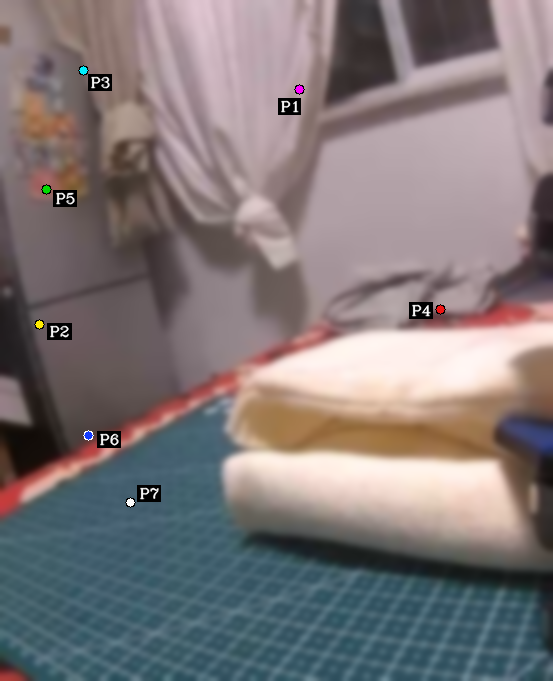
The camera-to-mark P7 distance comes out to 0.29 m.
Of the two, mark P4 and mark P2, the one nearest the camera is mark P4.
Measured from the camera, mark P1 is 1.45 m away.
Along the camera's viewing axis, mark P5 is 1.57 m out.
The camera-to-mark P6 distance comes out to 1.62 m.
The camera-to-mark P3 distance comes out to 1.66 m.
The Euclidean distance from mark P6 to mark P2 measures 0.36 m.
